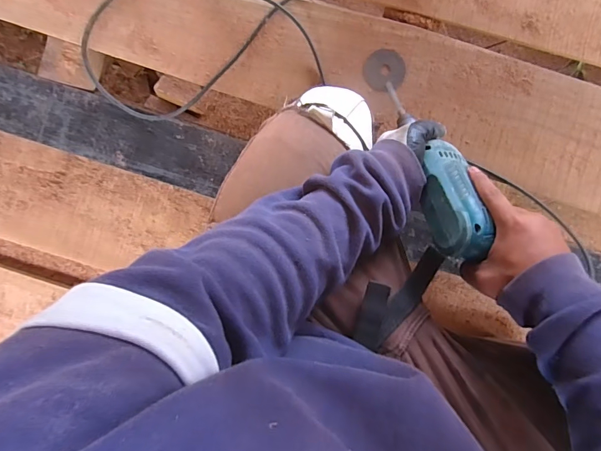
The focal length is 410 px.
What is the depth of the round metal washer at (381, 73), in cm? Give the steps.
Opposite edges: (362, 70), (406, 70)
Real size ~ 6.6 cm
Size in the image = 406 - 362 = 44 px
Depth = focal length * real size / size in the image = 410 * 6.6 / 44 = 61.5 cm
